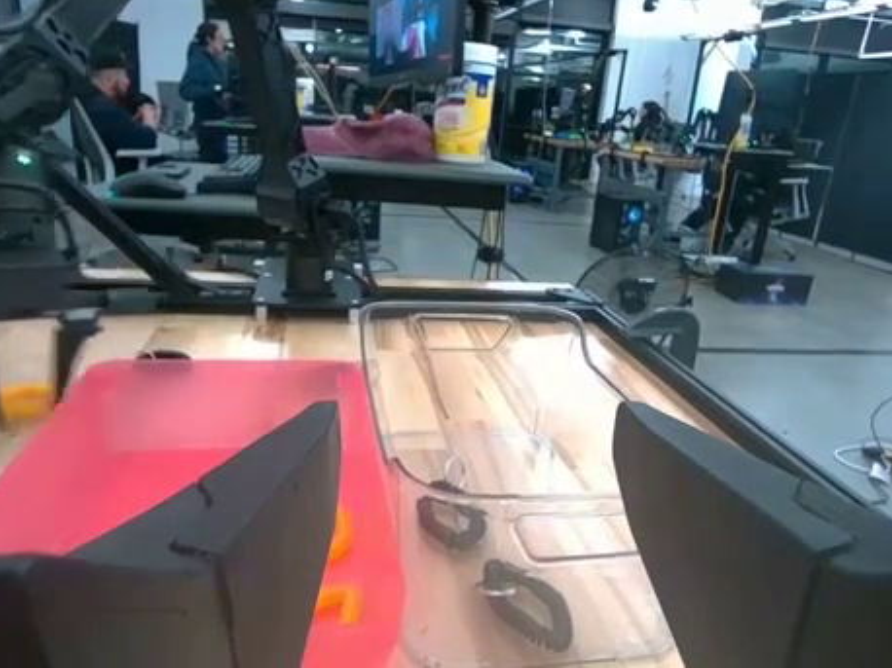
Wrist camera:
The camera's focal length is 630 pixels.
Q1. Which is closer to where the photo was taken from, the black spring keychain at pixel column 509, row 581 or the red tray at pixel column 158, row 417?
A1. the black spring keychain

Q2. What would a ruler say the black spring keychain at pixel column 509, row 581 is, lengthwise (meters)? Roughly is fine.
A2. 0.06 meters

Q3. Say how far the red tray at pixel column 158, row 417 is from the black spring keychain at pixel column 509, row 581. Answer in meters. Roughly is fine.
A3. 0.26 meters

